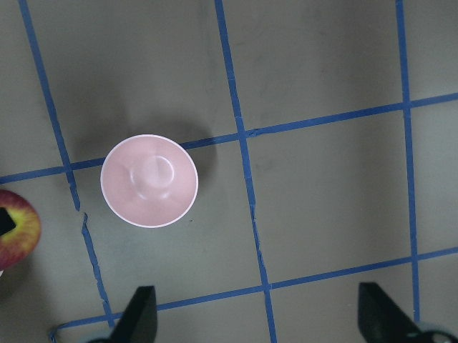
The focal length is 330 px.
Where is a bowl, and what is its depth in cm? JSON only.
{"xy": [148, 175], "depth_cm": 46.1}
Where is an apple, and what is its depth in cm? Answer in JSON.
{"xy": [19, 219], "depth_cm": 34.7}
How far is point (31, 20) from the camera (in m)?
0.412
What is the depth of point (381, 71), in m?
0.450
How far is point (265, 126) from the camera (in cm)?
45.7
